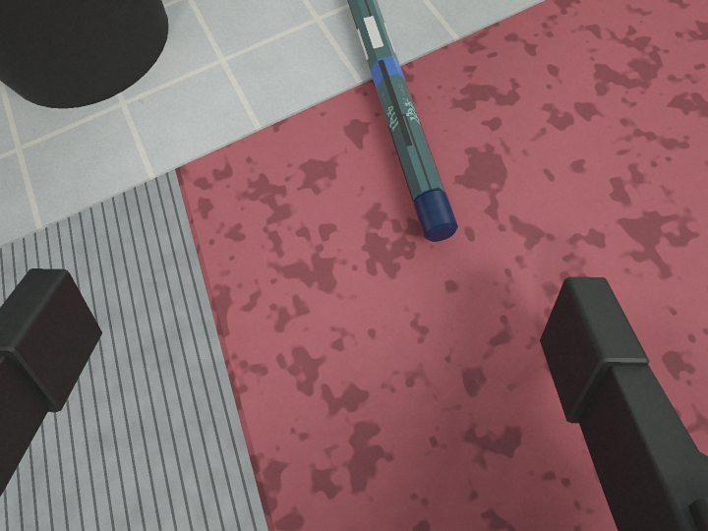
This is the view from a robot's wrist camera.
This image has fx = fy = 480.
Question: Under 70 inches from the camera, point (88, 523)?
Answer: Yes.

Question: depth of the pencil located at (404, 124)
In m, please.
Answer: Around 0.130 meters.

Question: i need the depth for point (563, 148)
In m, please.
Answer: Around 0.134 meters.

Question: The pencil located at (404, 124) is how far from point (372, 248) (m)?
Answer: Around 0.035 meters.

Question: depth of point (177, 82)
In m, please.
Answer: Around 0.153 meters.

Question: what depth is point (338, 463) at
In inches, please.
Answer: Around 4.2 inches.

